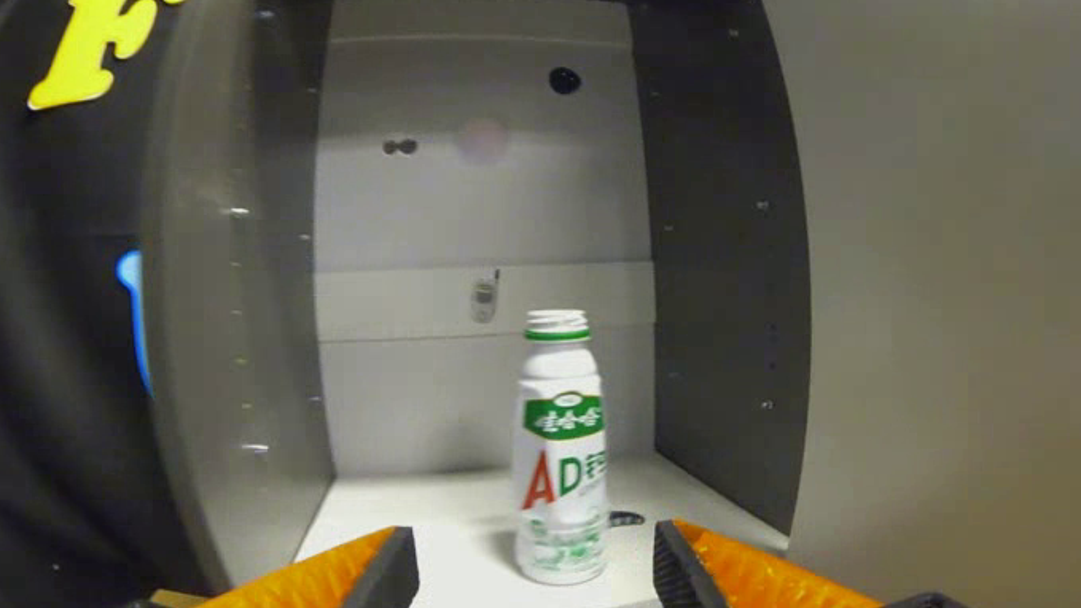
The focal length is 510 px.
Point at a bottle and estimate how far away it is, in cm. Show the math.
Location: (562, 451)
Opposite edges: (511, 448), (608, 447)
Apparent size = sqrt((608 - 511)^2 + (448 - 447)^2) = 97 px
True size ≈ 5.8 cm
Distance from the camera = focal length * true size / apparent size = 510 * 5.8 / 97 = 30.5 cm
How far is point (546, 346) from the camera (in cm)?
29.4
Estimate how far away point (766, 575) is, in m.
0.099
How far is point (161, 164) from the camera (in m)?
0.184
